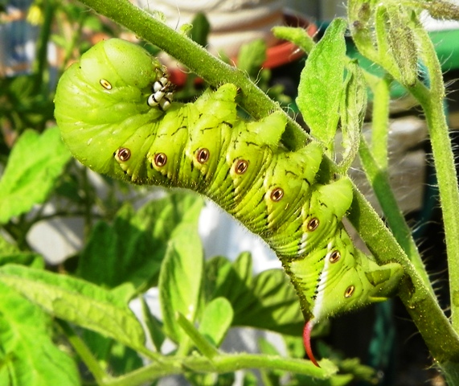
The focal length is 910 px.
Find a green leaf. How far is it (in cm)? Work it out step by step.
Pixel: (323, 83)
Edge pixels: (317, 137), (336, 18)
Size in pixels = sqrt((336 - 317)^2 + (137 - 18)^2) = 121 px
Real size: about 2.1 cm
Distance from the camera = focal length * real size / size in pixels = 910 * 2.1 / 121 = 15.8 cm
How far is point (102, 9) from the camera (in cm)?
14.2
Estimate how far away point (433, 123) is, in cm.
16.5
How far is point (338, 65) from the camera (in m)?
0.158
